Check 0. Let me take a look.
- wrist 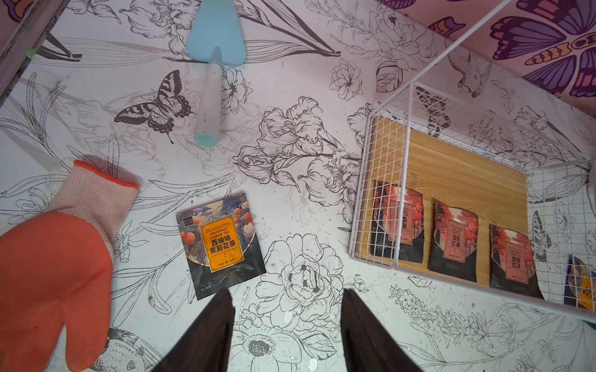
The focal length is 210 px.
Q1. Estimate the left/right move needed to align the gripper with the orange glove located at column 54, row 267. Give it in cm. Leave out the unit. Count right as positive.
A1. -22.1

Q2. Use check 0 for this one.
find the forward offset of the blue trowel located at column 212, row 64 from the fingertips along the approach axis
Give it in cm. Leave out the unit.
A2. 23.2

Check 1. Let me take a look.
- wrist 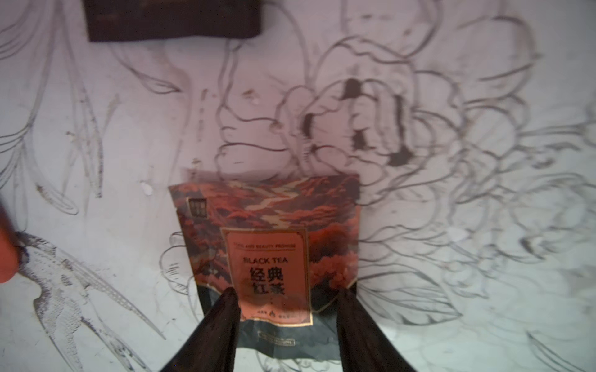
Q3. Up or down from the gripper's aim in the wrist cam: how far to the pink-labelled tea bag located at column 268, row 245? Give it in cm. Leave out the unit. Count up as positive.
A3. +2.9

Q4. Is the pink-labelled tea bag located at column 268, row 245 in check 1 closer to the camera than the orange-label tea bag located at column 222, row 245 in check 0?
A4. yes

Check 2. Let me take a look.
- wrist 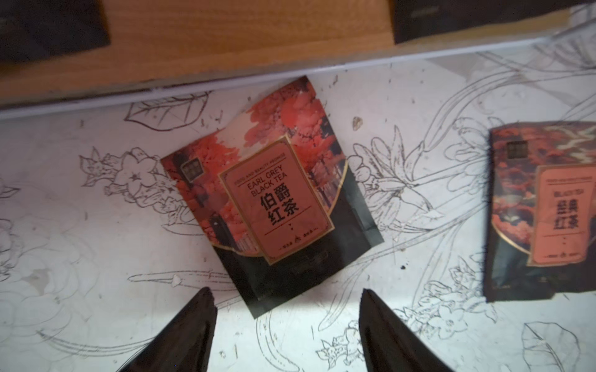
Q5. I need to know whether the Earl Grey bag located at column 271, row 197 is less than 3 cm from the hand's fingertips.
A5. no

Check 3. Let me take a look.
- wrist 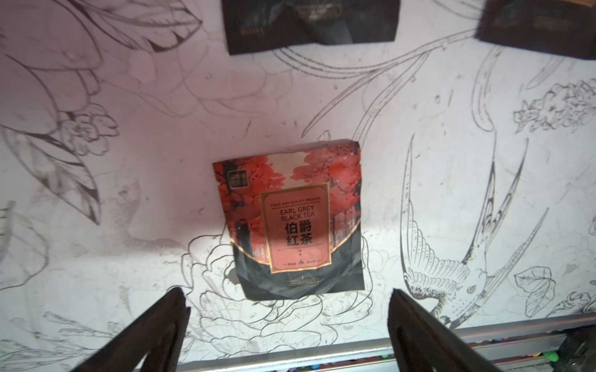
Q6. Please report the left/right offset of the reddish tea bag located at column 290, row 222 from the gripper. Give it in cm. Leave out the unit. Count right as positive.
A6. +0.1

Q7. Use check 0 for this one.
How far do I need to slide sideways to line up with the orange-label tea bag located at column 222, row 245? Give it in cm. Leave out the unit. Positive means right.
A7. -7.4

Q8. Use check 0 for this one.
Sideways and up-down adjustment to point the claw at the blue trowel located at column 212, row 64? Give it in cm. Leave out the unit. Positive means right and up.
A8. -9.4, +9.3

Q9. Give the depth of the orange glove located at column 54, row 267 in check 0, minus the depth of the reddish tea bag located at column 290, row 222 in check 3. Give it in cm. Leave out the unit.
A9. 7.3

